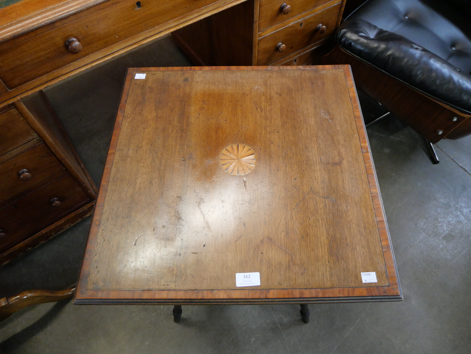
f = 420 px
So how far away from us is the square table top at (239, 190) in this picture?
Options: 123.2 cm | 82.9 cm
82.9 cm
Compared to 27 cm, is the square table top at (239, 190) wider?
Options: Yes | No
Yes
